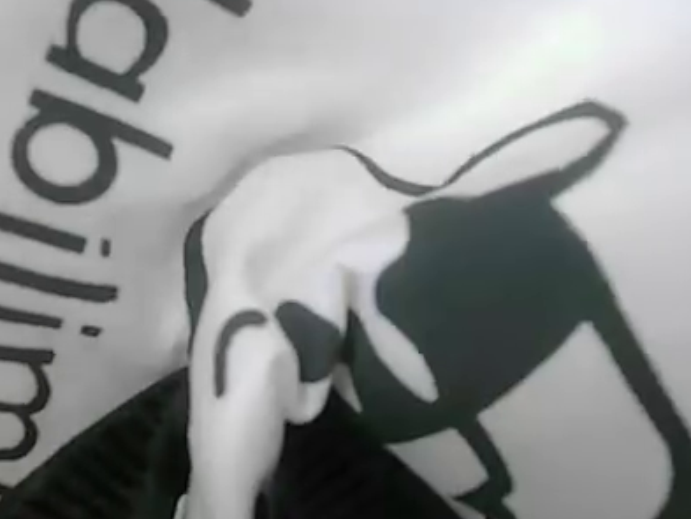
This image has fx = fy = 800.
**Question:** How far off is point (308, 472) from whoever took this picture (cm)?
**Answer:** 10.7

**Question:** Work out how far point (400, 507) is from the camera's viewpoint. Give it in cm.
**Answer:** 10.0

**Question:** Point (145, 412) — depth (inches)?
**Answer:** 4.6

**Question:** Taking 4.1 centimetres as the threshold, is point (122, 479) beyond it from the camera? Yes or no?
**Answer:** Yes

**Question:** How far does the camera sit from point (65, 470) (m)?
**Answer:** 0.102

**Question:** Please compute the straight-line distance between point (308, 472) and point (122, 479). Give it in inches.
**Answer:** 1.0

